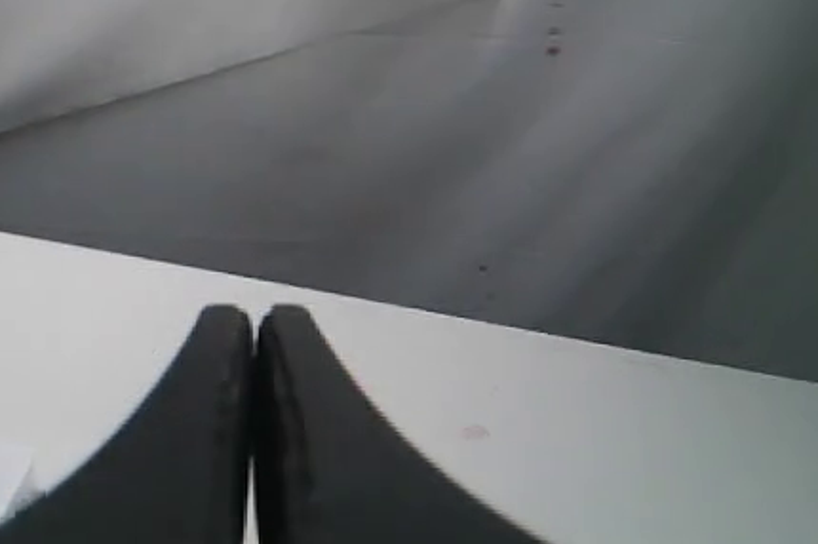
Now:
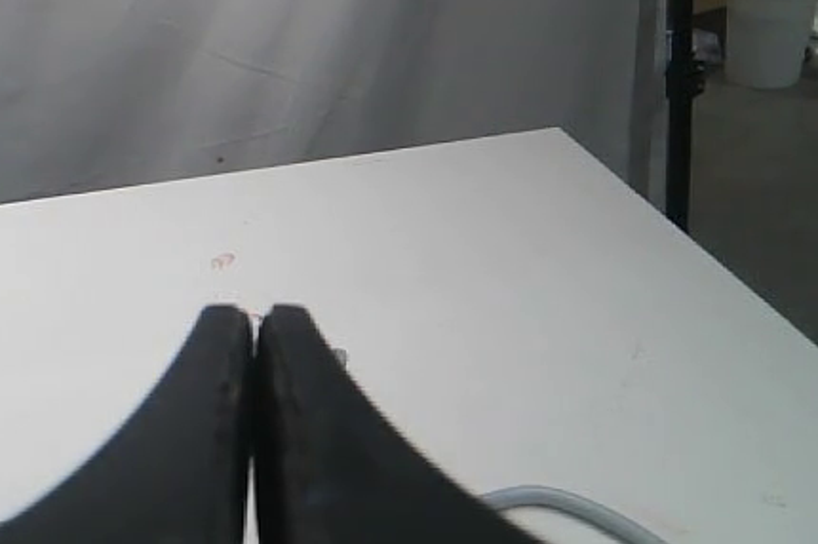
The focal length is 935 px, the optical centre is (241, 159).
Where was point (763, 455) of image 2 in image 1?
out of view
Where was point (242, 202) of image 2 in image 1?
[512, 367]
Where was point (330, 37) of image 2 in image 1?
[644, 188]
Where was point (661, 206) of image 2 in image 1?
out of view
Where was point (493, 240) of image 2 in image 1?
[770, 520]
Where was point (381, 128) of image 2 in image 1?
[668, 291]
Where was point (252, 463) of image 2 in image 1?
on the gripper
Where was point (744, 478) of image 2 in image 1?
out of view
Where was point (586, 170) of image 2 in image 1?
out of view
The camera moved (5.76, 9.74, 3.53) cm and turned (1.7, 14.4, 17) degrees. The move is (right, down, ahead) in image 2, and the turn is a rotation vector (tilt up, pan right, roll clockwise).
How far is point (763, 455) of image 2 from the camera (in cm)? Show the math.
In image 1: out of view, so can't triangulate
Depth ≈ 38.6 cm
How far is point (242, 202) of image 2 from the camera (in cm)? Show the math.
In image 1: (512, 367)
Lens distortion: small
Corrected for the turn = (512, 367) rotated by (-1.7, -14.4, -17) degrees = (324, 335)
Shift in y = 335 - 202 = 133 px
Pixels from centre = 335 - 159 = 176 px
Depth = (focal length * move down - pixels from centre * move ahead) / shift = (935 * 9.74 - 176 * 3.53) / 133 = (9106.9 - 621.28) / 133 = 8485.62 / 133 = 63.8 cm
